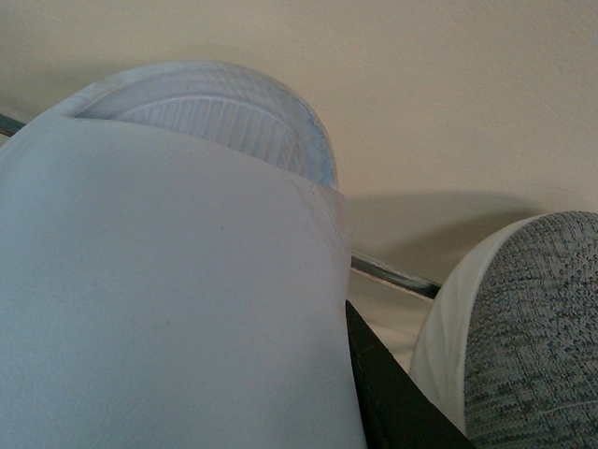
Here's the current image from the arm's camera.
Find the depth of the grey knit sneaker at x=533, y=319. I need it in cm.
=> Close to 13.5 cm.
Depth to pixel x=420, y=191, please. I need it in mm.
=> Depth: 208 mm.
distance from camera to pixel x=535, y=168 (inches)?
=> Somewhere near 7.1 in.
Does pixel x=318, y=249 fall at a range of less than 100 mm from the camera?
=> Yes.
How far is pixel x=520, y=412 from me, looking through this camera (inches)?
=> Approximately 4.7 in.
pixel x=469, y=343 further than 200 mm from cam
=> No.
